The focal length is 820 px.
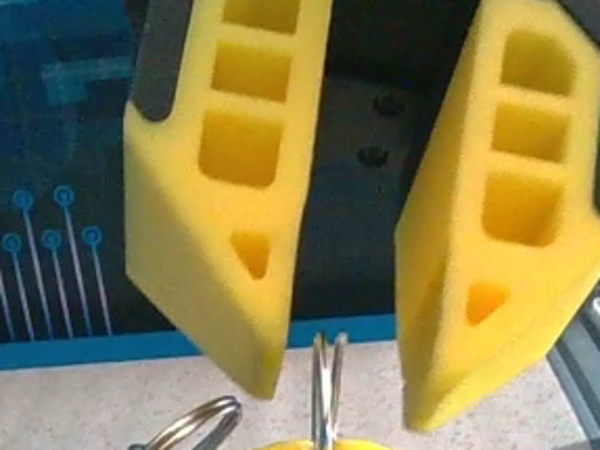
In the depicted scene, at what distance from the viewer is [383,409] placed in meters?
0.571

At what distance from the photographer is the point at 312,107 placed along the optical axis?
11.2 centimetres

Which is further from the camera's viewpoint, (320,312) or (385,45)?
(320,312)

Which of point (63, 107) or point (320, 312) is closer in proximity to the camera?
point (63, 107)

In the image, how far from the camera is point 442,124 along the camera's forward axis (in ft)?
0.435

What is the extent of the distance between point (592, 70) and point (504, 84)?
0.044ft

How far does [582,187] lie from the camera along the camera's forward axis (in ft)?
0.370

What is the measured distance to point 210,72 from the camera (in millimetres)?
112

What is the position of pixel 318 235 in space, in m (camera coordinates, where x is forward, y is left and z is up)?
(0.707, -0.017, -0.008)

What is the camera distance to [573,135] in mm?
115

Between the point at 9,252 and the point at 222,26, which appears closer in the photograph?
the point at 222,26

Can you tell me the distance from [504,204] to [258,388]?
0.043 metres

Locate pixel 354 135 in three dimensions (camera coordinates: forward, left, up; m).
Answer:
(0.173, -0.012, 0.019)

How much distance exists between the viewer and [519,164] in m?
0.113

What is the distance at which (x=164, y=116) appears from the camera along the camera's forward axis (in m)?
0.109

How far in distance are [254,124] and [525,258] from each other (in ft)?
0.134

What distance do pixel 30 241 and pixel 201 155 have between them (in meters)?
0.653
